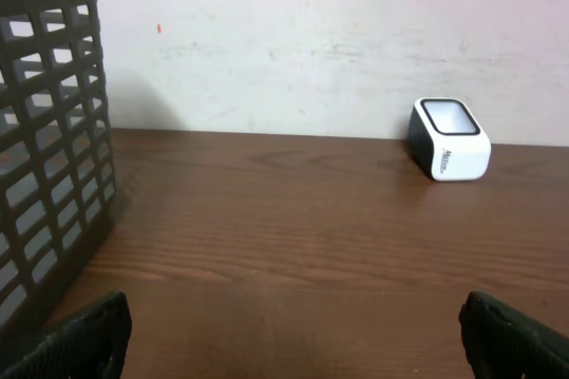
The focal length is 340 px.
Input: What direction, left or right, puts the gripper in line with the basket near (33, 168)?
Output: left
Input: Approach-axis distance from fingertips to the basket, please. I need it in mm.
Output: 140
